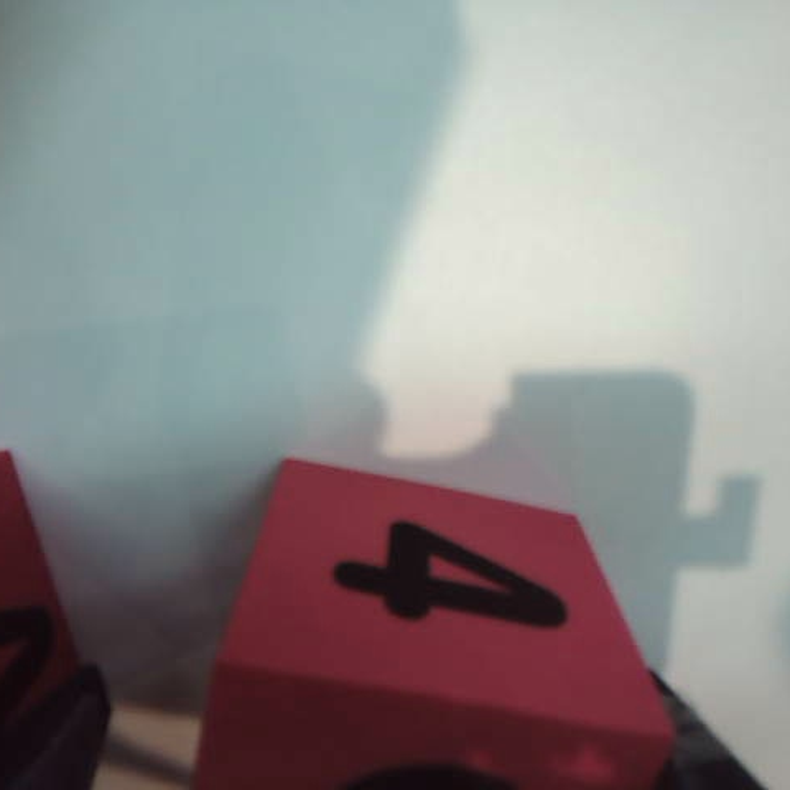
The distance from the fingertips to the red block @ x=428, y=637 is 0.5 in.
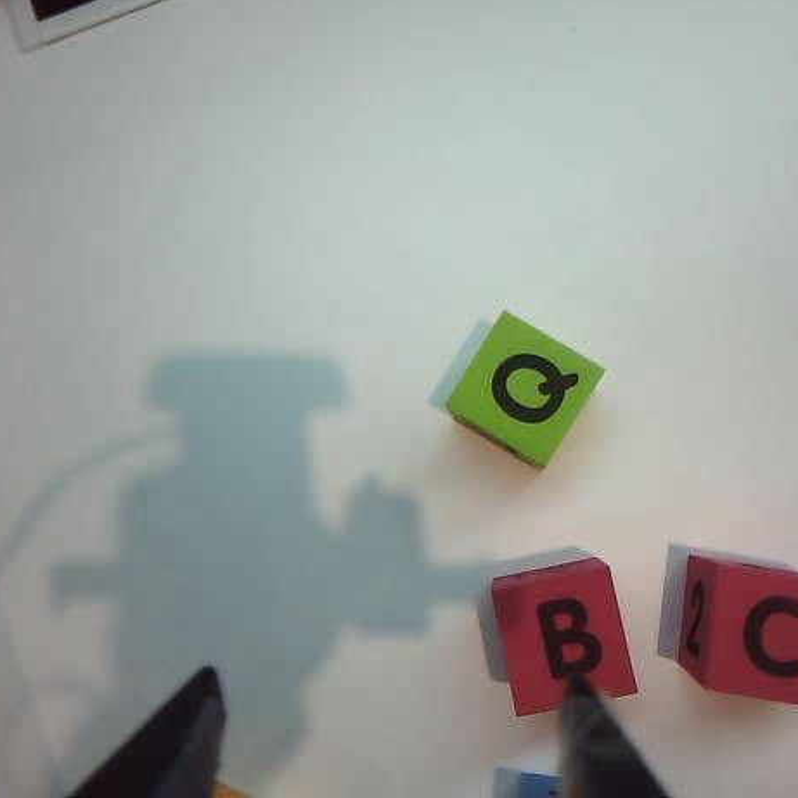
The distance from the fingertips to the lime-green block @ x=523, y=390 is 9.7 in.
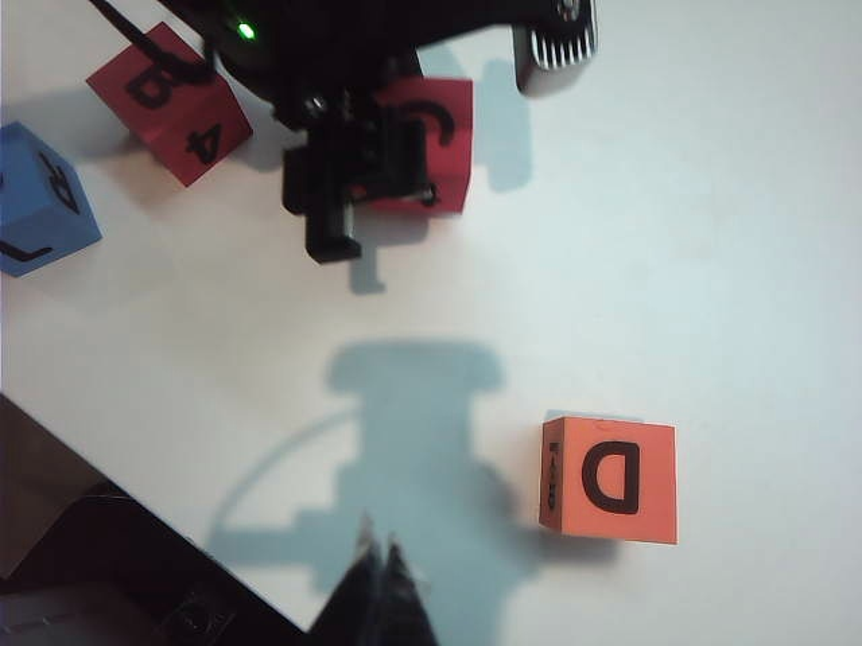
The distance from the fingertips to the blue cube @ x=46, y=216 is 11.3 in.
